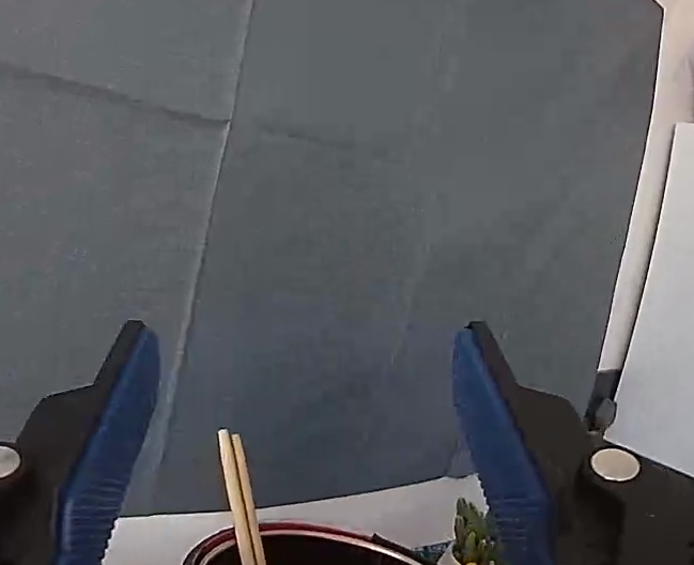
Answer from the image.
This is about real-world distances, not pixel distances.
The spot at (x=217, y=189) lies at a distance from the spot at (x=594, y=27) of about 49 centimetres.
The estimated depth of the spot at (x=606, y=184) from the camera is 75 centimetres.
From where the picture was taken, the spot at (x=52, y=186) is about 37 centimetres away.
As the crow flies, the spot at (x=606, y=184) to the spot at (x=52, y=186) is 63 centimetres.
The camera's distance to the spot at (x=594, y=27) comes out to 67 centimetres.
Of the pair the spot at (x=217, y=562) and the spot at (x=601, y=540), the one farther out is the spot at (x=217, y=562).
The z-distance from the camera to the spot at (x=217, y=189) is 44 centimetres.
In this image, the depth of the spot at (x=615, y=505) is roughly 8 centimetres.
